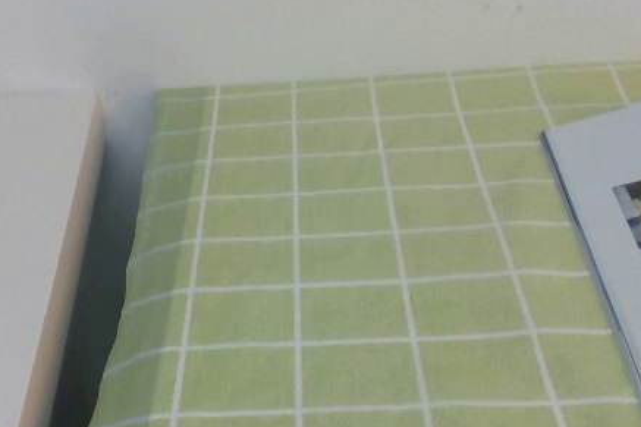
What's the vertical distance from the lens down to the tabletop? approximately 25 cm
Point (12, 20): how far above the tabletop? approximately 5 cm
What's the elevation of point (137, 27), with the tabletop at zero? approximately 4 cm
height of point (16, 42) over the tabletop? approximately 4 cm
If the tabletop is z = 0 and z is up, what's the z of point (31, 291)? approximately 0 cm
